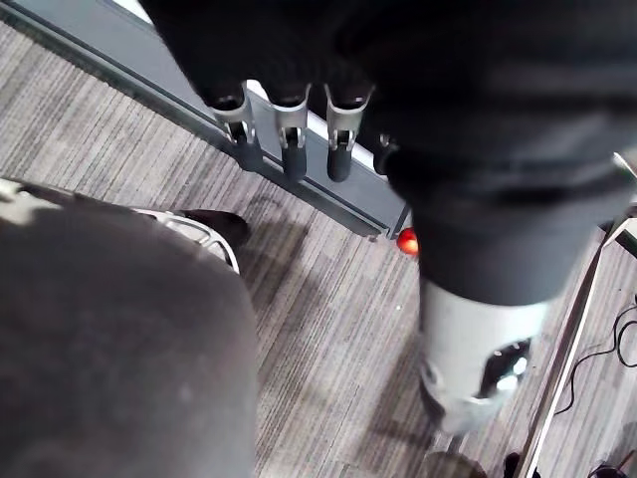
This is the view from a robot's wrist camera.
Prompt: I want the one farther from the camera, the point at <330, 240> or the point at <607, 273>.
Response: the point at <607, 273>

Prompt: Calculate the distance from the point at <40, 263> to the point at <330, 240>.
Response: roughly 53.6 centimeters

Prompt: So how far away from us is the point at <109, 69> in this picture?
Response: roughly 40.0 centimeters

Prompt: how far away is the point at <244, 85> from the camera in this shot
Response: roughly 12.4 centimeters

Prompt: What's the z-distance of the point at <40, 263> from the camera?
Response: roughly 8.1 centimeters

Prompt: Along the viewing direction, how far away is the point at <588, 429>?
Response: roughly 81.5 centimeters

Prompt: What's the distance from my viewpoint to the point at <196, 264>?
Response: roughly 13.1 centimeters

